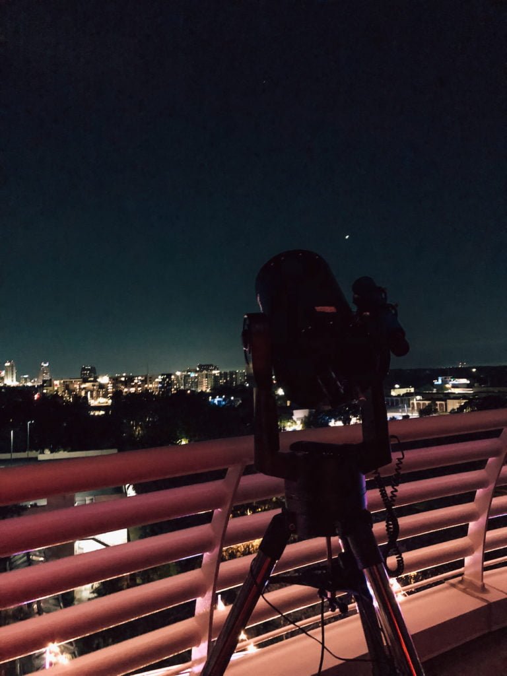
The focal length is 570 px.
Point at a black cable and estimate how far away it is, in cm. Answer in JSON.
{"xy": [392, 515], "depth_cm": 152.0}
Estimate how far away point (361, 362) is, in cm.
128.1
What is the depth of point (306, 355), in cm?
132.1
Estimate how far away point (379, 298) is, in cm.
141.0
